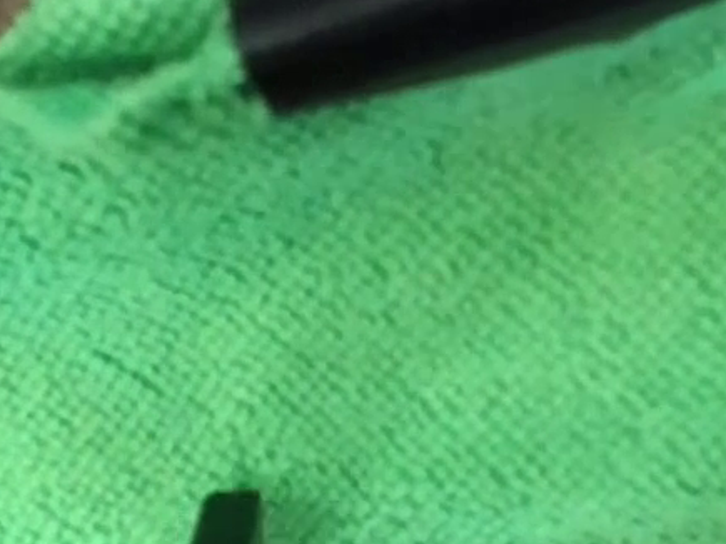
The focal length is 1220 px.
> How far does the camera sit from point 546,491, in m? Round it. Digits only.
0.15
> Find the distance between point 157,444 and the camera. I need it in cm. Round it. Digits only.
16
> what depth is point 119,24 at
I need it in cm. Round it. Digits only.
14
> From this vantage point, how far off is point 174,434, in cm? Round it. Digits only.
16
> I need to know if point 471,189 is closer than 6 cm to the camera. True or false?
False.
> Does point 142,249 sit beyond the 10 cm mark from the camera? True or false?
True.
